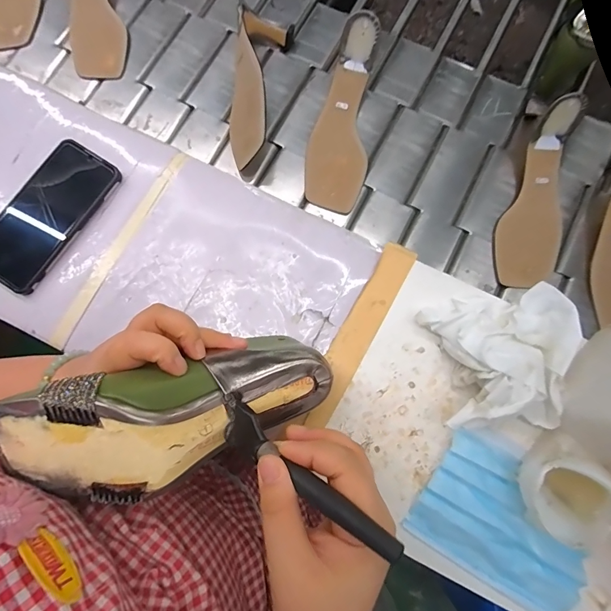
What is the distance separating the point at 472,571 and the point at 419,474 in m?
0.09

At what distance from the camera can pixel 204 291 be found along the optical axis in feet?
1.24

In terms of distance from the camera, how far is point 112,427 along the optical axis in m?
0.22

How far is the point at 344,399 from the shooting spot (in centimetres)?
35.0

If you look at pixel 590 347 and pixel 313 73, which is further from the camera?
pixel 313 73

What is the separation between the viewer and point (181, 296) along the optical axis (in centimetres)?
37.4

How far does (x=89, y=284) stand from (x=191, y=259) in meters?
0.11

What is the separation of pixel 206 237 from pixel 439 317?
251 millimetres

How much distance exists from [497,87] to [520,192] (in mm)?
160

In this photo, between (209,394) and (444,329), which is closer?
(209,394)

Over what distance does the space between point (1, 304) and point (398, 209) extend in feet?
1.49

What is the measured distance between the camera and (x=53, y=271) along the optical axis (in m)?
0.38

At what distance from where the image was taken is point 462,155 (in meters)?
0.49

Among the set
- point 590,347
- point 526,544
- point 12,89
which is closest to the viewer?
point 526,544

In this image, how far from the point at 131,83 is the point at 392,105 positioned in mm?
346

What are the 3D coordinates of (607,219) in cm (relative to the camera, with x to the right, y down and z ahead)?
(35.9, -10.2, 43.5)

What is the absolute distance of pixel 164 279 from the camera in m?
0.38

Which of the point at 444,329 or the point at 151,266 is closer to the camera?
the point at 444,329

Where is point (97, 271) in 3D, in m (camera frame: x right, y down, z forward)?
(-0.219, -0.036, 0.386)

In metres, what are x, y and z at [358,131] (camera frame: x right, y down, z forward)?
(0.067, -0.221, 0.464)

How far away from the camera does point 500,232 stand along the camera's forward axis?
44.1 cm

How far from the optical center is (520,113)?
47.5 centimetres

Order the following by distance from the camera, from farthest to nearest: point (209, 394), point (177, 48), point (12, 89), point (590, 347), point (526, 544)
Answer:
point (177, 48), point (12, 89), point (590, 347), point (526, 544), point (209, 394)
